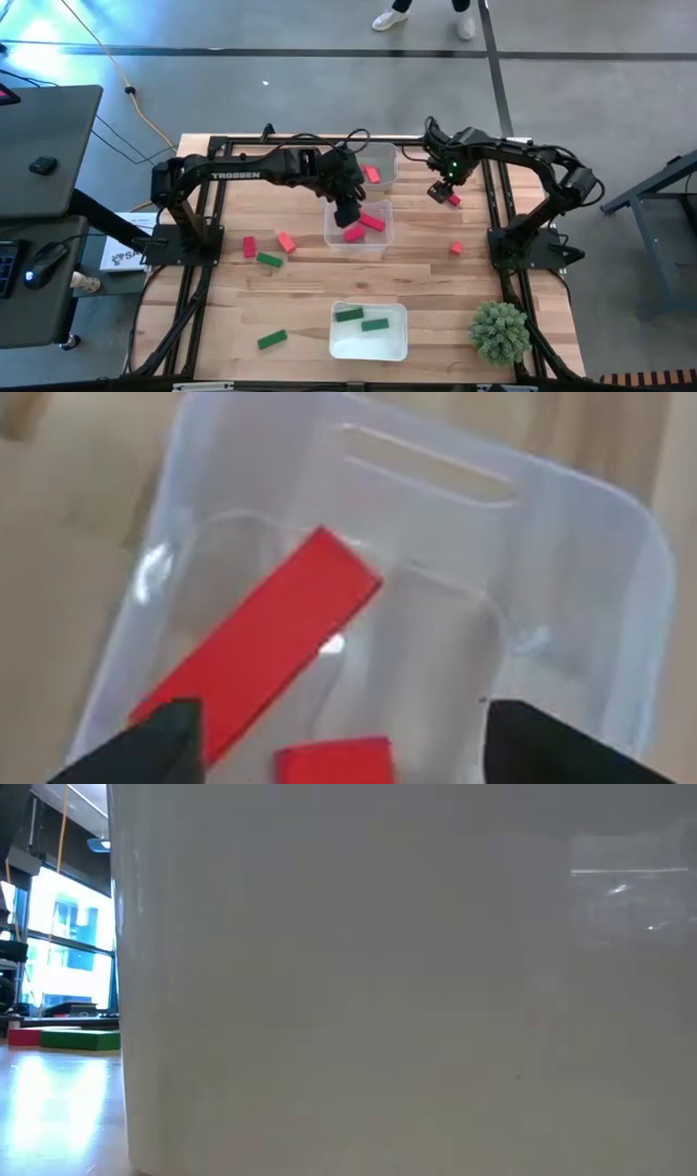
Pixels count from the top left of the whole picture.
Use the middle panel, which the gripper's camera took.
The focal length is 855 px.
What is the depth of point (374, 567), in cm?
30.6
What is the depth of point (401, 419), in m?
0.237
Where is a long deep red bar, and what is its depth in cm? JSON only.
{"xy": [253, 648], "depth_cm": 26.9}
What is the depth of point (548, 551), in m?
0.278
